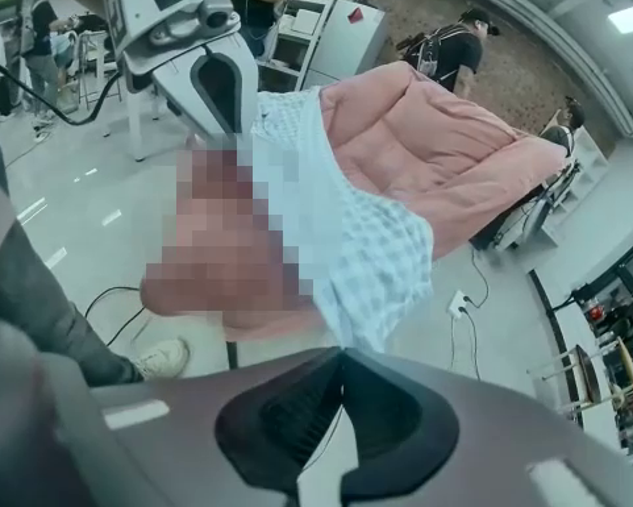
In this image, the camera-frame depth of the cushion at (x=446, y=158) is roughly 399 millimeters.
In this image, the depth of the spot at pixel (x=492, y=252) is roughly 1732 millimeters.
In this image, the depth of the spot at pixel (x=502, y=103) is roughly 1316 millimeters.
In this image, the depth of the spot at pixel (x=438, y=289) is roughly 1088 millimeters.
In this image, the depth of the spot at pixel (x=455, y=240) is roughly 245 millimeters.
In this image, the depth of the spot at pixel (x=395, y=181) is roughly 474 millimeters.
